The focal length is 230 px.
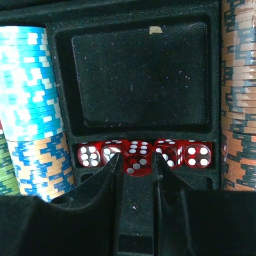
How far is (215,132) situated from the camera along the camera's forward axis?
0.136m

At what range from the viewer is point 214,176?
0.143 metres

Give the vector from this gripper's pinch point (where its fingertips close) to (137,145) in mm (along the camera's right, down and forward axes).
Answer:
(0, -8, 4)

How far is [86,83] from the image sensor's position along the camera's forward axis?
17.1cm

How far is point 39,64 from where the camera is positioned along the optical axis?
0.145 metres

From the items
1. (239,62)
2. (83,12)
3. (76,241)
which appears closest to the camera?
(76,241)

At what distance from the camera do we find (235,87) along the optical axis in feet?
0.367

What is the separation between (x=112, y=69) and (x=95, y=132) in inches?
1.80

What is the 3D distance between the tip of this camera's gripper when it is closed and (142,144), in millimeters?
10

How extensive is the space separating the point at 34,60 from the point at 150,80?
2.84 inches

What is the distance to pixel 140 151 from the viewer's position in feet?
0.494

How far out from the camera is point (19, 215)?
0.122 ft

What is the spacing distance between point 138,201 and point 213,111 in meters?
0.098

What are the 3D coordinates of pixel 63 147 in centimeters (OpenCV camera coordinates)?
(-4.4, 1.3, 16.3)

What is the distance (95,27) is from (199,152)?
0.100 meters

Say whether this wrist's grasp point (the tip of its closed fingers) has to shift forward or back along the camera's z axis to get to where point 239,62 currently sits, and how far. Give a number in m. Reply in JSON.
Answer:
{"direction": "back", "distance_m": 0.042}

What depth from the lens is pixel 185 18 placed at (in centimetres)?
13.1

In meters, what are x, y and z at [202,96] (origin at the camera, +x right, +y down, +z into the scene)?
(0.050, -0.021, 0.150)

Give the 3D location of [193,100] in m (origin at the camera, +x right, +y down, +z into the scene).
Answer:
(0.044, -0.018, 0.153)

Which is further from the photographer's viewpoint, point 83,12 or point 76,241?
point 83,12

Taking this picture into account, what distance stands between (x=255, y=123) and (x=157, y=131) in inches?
2.48

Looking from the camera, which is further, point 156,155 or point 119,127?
point 119,127

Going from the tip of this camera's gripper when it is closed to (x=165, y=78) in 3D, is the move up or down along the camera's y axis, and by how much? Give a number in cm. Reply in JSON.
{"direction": "up", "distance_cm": 5.3}

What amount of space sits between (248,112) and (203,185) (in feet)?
0.252

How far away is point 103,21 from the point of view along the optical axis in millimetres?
136

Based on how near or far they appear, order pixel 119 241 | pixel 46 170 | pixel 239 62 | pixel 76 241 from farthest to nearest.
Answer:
pixel 119 241
pixel 46 170
pixel 239 62
pixel 76 241

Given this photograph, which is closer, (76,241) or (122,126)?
(76,241)
